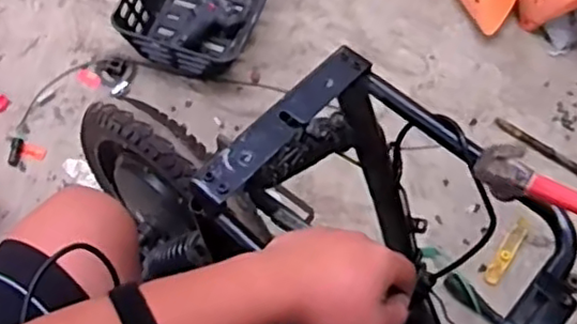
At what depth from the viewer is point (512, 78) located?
1538mm

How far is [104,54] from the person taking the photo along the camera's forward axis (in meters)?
1.420

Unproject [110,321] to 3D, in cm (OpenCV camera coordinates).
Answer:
(-11.8, 10.4, 43.6)

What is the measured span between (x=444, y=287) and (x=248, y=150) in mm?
786

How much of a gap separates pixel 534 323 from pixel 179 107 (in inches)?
38.41

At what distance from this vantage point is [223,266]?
478 millimetres

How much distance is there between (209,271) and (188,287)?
2.0 cm

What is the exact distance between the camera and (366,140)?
0.732 m

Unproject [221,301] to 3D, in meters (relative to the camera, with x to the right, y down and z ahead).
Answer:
(-0.047, 0.093, 0.454)

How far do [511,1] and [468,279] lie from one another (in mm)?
681

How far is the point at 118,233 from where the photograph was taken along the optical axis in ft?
2.184

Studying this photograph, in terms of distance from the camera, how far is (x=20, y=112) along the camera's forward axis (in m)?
1.322

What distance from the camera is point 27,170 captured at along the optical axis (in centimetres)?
125.5

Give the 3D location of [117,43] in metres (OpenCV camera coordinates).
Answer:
(-0.384, -0.265, 1.444)

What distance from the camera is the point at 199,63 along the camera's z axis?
1400 mm

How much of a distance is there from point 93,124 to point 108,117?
0.074 metres

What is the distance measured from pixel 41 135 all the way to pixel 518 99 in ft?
3.341

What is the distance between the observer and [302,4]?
5.186 ft
